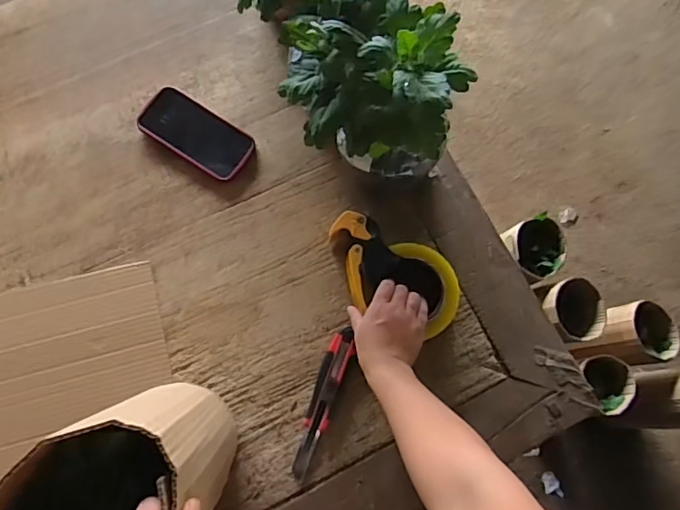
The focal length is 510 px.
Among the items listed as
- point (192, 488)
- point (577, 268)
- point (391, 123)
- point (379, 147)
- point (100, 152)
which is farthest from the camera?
point (577, 268)

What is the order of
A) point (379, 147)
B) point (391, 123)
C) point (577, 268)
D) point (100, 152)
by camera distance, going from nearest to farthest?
1. point (391, 123)
2. point (379, 147)
3. point (100, 152)
4. point (577, 268)

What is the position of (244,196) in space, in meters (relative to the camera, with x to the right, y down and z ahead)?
(-0.132, -0.081, 0.698)

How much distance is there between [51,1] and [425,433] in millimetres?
795

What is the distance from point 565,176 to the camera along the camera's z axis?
1386 mm

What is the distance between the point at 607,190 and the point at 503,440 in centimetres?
101.1

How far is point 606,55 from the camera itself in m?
1.45

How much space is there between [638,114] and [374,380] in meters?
1.30

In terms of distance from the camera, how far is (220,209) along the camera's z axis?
0.69 metres

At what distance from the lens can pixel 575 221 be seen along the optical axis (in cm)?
138.1

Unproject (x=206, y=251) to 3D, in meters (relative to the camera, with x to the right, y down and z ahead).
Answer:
(-0.179, -0.005, 0.680)

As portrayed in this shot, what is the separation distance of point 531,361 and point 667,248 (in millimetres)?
896

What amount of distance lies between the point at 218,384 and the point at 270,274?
154 millimetres

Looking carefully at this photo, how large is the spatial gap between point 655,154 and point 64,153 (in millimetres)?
1401

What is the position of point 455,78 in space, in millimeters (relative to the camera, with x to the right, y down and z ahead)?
(114, -173, 497)

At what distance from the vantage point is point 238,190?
699mm

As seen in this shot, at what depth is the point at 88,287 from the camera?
0.66 meters

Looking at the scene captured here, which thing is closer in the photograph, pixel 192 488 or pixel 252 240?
pixel 192 488

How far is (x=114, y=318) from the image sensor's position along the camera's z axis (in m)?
0.65

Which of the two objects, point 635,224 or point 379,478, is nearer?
point 379,478

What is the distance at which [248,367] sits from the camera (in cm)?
64.7

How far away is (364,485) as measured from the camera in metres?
0.61

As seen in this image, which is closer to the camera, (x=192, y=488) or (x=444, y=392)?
(x=192, y=488)
